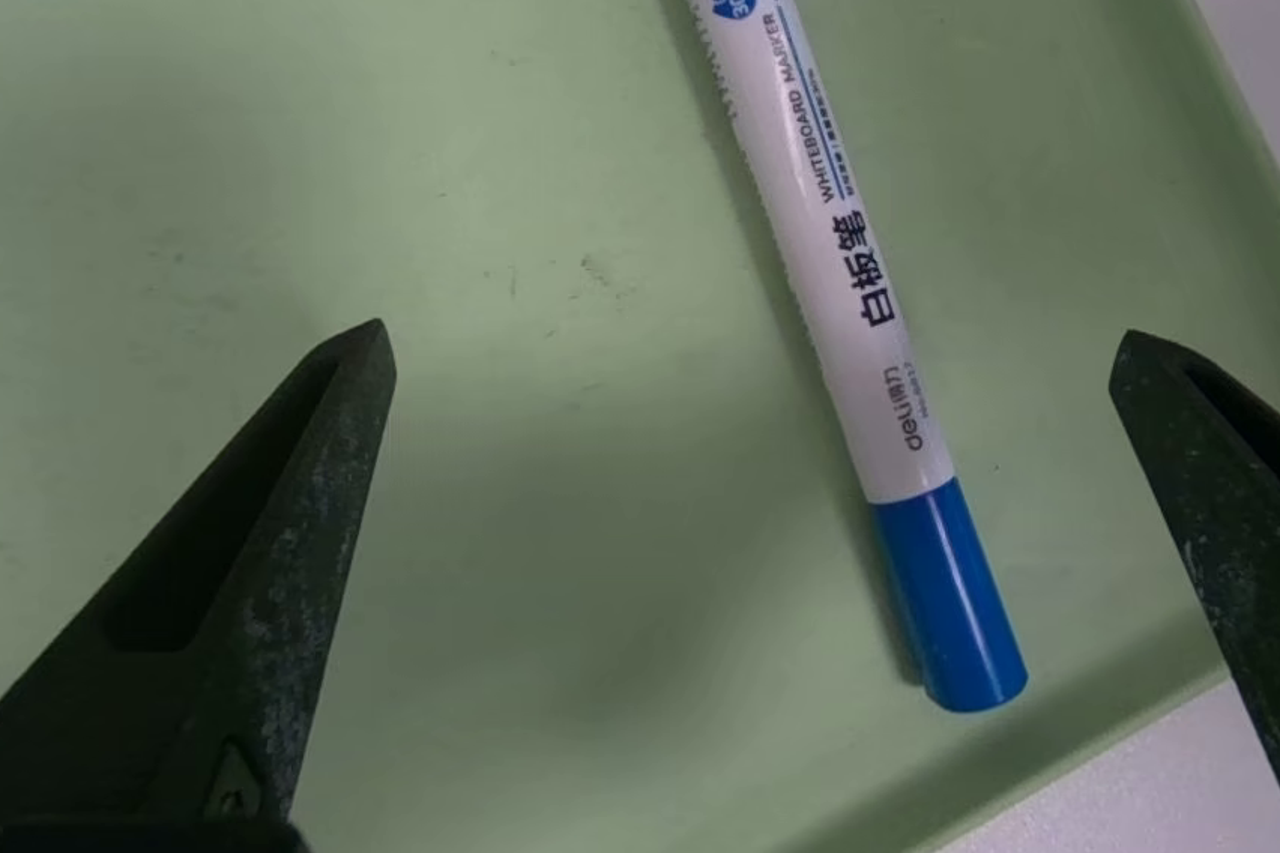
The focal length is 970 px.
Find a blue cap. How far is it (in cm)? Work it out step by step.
Pixel: (953, 616)
Edge pixels: (913, 498), (985, 708)
Apparent size = sqrt((985 - 913)**2 + (708 - 498)**2) = 222 px
Real size ~ 3.8 cm
Depth = focal length * real size / apparent size = 970 * 3.8 / 222 = 16.6 cm
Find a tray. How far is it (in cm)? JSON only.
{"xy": [178, 102], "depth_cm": 16.4}
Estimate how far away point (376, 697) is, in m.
0.169
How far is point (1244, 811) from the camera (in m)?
0.181
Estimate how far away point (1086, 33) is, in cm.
17.2
